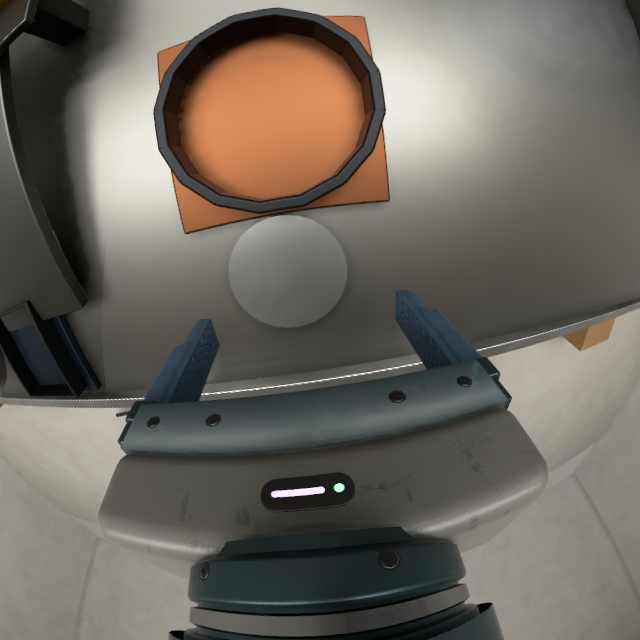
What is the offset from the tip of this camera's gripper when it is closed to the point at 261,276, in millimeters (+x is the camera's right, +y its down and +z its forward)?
(-34, -32, 39)

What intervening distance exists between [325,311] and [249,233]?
0.09 meters

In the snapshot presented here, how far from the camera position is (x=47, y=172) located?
5.41 inches

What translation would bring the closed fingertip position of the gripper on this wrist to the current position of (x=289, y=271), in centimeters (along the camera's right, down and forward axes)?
(-1.3, -3.5, 3.9)

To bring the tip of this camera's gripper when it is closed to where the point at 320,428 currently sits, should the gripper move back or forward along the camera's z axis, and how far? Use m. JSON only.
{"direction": "back", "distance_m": 0.100}

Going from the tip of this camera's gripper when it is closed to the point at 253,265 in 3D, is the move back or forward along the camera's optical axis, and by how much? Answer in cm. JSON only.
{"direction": "forward", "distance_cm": 3.5}

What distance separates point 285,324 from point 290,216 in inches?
3.39

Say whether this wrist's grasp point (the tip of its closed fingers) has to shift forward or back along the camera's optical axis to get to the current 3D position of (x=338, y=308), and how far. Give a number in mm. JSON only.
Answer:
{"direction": "forward", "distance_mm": 67}

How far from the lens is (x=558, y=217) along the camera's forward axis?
0.20m

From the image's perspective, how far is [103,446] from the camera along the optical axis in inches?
58.56

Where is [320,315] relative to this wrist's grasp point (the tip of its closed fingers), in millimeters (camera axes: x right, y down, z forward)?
(10, -3, 59)

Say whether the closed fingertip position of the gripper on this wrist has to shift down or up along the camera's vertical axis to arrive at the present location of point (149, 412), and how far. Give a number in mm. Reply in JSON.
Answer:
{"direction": "down", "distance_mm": 30}

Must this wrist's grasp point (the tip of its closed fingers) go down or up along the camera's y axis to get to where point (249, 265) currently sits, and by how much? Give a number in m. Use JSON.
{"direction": "up", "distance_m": 0.040}

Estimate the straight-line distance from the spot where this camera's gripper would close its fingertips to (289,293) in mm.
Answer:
54

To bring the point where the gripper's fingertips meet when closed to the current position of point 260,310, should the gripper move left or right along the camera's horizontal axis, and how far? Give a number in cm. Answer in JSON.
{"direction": "left", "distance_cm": 3.8}

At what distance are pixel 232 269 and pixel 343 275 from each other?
0.08 m

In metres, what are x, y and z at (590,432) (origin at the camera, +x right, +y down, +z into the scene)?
(3.861, 1.606, 2.368)

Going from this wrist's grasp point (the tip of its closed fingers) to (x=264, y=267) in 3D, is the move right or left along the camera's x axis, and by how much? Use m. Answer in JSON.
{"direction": "left", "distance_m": 0.032}

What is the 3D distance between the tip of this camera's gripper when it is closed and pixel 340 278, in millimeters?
60

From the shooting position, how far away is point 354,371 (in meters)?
0.25
